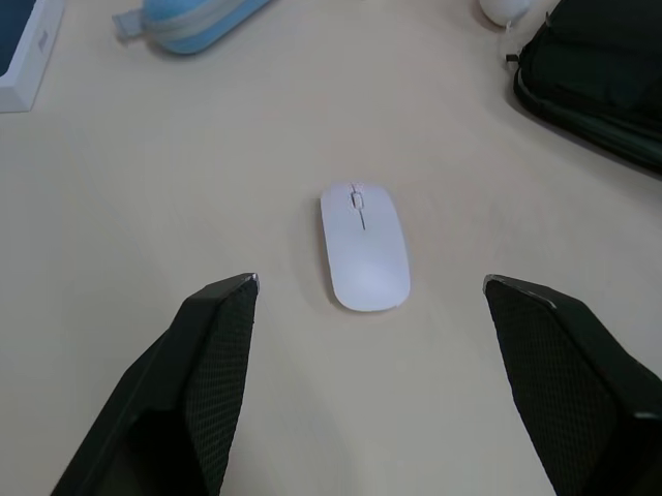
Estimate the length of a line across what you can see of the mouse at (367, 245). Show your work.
Actual span: about 5.6 cm
Edge pixels: (327, 253), (404, 239)
Apparent span = sqrt((404 - 327)^2 + (253 - 239)^2) = 78 px
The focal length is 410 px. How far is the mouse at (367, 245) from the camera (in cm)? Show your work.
Depth = focal length * actual span / apparent span = 410 * 5.6 / 78 = 29.4 cm
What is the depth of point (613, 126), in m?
0.35
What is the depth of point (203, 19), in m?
0.40
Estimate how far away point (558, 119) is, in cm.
37.0
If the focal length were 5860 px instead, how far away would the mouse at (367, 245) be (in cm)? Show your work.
Depth = focal length * actual span / apparent span = 5860 * 5.6 / 78 = 420.7 cm
